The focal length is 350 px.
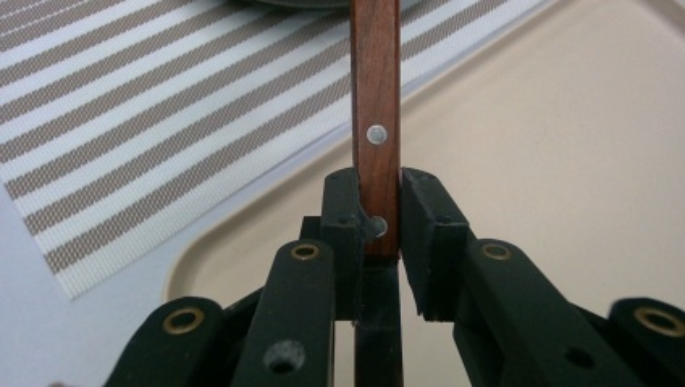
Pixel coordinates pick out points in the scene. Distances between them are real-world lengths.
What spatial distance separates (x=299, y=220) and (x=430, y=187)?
0.099 metres

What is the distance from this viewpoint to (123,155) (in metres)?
0.185

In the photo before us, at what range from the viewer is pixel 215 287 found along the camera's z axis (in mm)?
164

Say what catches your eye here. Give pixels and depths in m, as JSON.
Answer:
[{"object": "wooden handle", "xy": [375, 121], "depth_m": 0.097}]

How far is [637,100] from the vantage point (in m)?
0.224

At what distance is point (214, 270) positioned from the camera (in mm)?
166

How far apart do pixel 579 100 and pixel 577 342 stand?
221 millimetres

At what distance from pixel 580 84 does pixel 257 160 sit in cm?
20.9

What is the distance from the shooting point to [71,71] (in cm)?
19.9

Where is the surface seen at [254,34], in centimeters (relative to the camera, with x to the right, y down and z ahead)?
(-5.5, -10.0, 21.8)

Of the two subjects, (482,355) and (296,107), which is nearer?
(482,355)

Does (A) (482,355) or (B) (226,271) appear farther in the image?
(B) (226,271)

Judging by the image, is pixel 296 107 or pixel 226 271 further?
pixel 296 107

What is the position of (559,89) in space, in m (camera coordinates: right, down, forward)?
(0.138, -0.067, 0.222)

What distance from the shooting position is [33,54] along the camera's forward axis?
201mm

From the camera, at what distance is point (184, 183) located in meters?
0.183

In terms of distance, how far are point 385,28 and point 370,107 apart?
0.022 m

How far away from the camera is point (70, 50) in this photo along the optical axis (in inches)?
8.00
